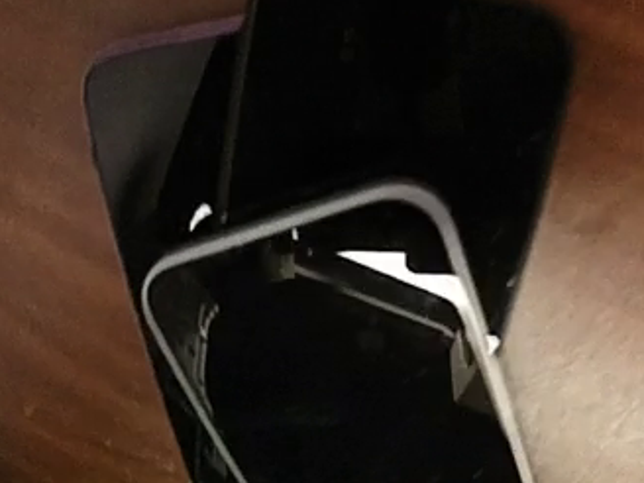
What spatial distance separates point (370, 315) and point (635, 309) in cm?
7.5

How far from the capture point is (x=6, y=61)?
6.46 inches

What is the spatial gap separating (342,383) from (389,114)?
62 mm

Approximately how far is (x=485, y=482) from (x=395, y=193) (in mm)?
82

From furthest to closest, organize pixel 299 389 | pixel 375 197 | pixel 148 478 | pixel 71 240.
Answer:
pixel 148 478 → pixel 71 240 → pixel 299 389 → pixel 375 197

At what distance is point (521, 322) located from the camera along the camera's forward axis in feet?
0.548

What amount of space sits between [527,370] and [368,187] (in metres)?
0.076

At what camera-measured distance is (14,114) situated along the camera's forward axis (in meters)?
0.168

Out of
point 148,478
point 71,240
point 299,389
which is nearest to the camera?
point 299,389

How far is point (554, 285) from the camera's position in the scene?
163 millimetres

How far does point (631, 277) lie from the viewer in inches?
6.28

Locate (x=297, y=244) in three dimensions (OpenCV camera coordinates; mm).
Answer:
(-5, 1, 139)

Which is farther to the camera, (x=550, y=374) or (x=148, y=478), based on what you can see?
(x=148, y=478)

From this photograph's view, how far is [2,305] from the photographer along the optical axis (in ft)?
0.615

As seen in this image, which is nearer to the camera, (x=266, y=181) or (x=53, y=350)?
(x=266, y=181)

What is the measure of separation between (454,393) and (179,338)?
66 mm

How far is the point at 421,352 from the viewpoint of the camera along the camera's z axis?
0.480 ft

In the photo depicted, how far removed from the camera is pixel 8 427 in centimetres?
20.2

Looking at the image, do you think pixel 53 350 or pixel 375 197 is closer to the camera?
pixel 375 197

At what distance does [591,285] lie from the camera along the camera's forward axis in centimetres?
16.2

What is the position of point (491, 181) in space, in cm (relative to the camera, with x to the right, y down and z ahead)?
(3.7, -1.3, 14.2)

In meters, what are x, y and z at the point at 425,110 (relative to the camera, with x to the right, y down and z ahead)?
(0.022, -0.028, 0.139)

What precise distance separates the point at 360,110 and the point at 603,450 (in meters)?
0.122
